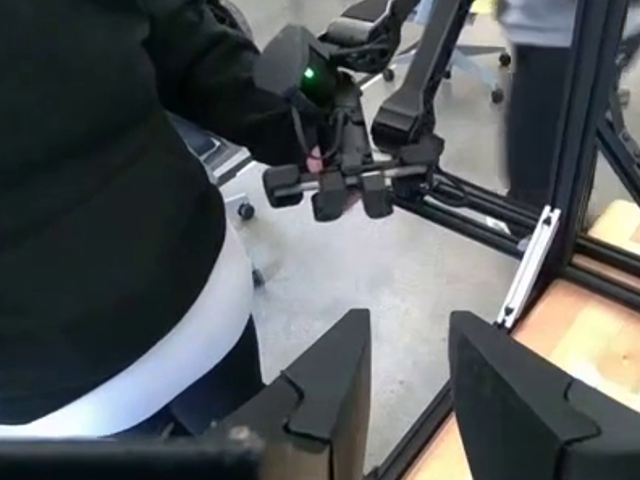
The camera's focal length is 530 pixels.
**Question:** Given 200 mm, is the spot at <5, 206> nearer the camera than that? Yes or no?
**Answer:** no

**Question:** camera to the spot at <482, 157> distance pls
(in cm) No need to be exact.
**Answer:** 224 cm

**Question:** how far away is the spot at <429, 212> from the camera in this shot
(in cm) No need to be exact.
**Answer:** 77 cm

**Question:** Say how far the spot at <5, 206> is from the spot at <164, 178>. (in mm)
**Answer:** 140 mm

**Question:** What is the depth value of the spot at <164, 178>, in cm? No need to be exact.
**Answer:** 51 cm

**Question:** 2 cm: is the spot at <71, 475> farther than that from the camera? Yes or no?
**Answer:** yes

